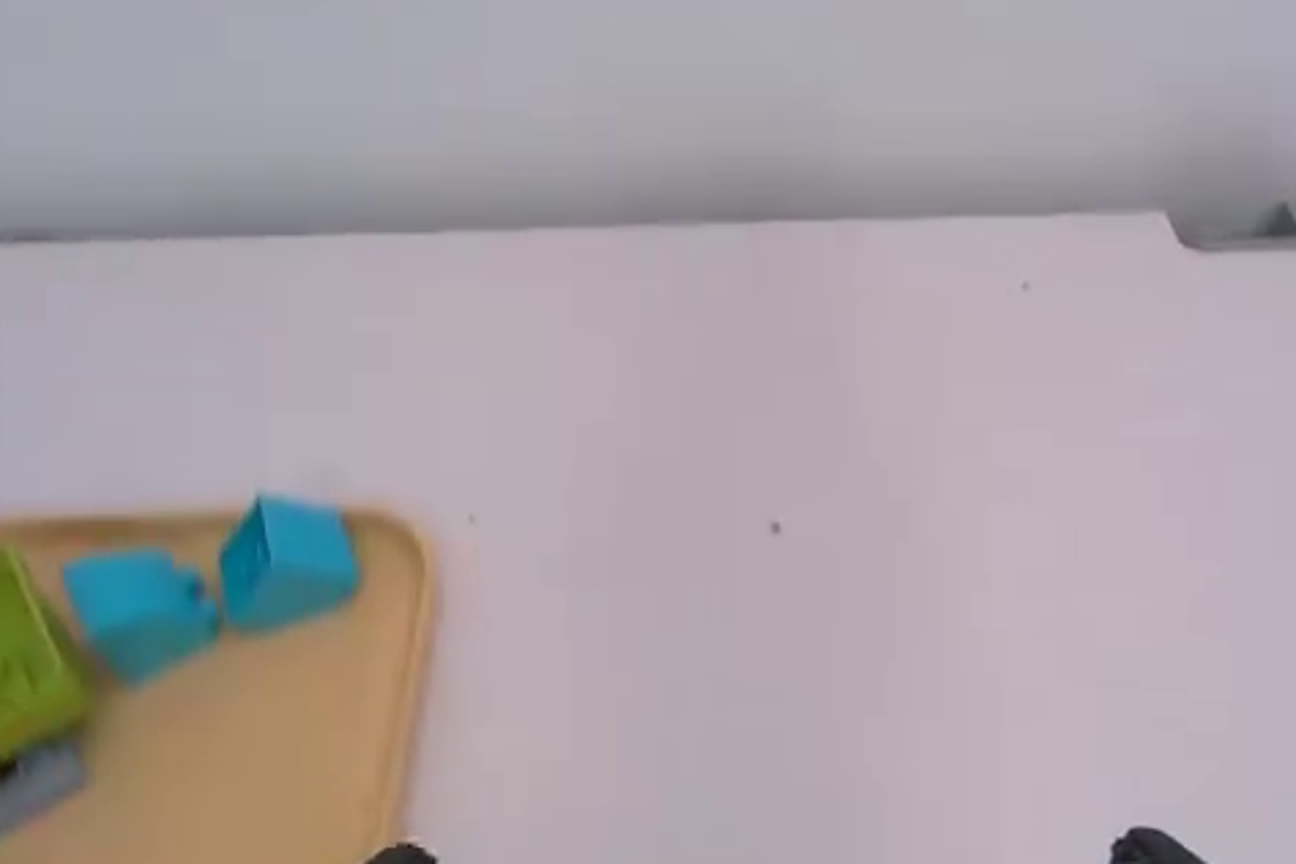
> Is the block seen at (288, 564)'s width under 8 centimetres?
Yes.
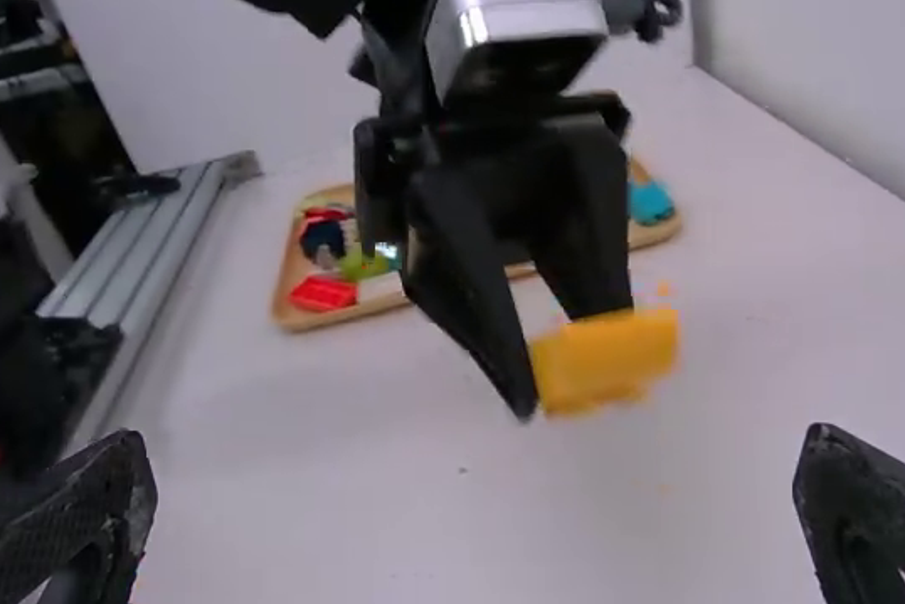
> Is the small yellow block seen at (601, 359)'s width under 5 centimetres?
Yes.
